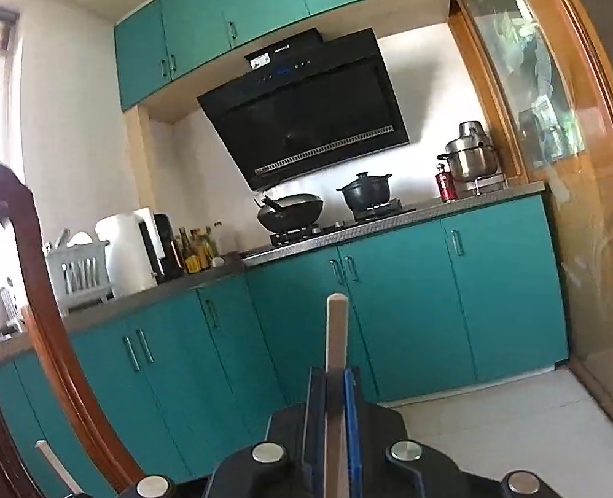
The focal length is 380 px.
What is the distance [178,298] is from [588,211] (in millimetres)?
1286

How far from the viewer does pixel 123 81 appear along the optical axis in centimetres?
179.6

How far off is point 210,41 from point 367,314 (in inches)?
58.61

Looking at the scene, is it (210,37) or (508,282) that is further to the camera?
(210,37)

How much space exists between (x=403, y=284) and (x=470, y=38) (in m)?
1.29

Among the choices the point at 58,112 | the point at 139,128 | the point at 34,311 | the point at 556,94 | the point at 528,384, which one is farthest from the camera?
the point at 139,128

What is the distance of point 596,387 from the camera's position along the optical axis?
96.4 centimetres

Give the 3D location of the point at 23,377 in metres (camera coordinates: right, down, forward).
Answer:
(-0.580, 0.239, 0.573)

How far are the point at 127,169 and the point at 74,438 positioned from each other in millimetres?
1475

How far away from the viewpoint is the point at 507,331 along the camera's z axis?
4.285 ft

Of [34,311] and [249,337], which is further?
[249,337]

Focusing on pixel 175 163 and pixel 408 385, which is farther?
pixel 175 163

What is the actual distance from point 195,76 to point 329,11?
733 mm

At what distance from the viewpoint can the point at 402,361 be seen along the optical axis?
1.45m

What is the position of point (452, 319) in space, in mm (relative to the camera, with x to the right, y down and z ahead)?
(561, 265, 1368)

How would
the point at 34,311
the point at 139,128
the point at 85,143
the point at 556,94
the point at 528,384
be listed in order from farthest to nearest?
the point at 139,128 > the point at 85,143 > the point at 528,384 > the point at 556,94 > the point at 34,311

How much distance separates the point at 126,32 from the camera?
1.78 metres

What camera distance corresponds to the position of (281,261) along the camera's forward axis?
1.55m

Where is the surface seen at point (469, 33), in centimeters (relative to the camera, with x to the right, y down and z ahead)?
(77.9, -110.1, 154.7)

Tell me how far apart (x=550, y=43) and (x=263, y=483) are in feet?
3.88

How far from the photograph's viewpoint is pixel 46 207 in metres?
1.28

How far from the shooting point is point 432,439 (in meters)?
1.16

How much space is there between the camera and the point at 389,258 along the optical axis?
4.653 feet
